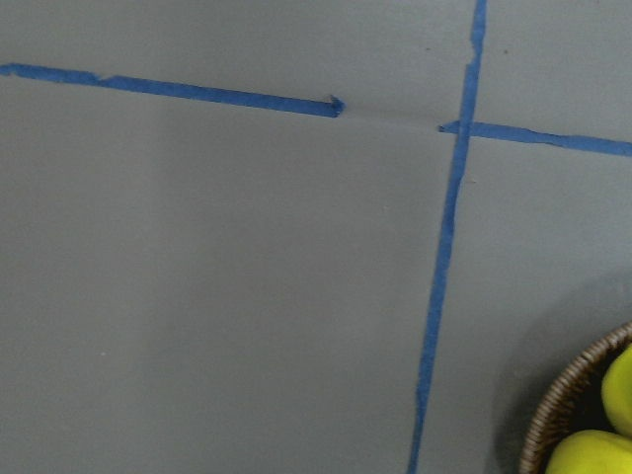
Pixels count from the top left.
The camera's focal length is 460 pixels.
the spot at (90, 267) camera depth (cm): 33.6
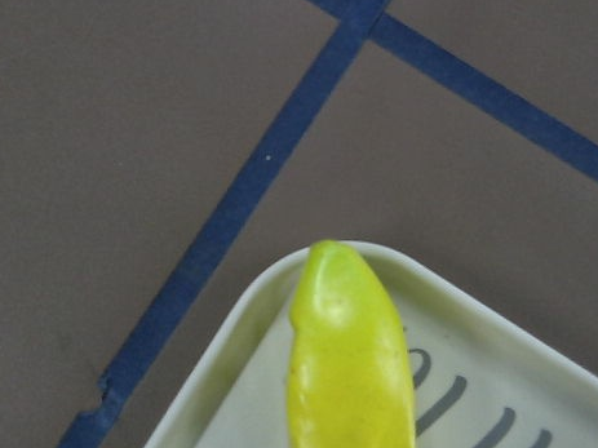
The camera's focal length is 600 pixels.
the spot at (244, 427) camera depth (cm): 17.0
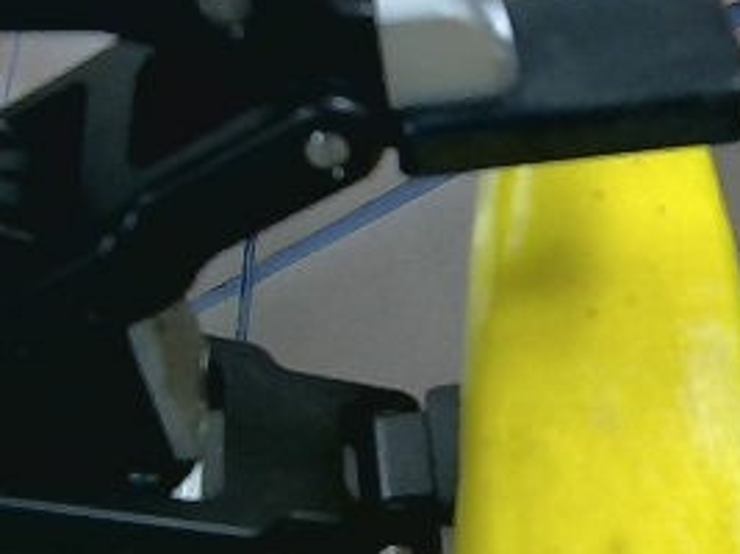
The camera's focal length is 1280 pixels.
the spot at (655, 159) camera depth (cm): 14.2
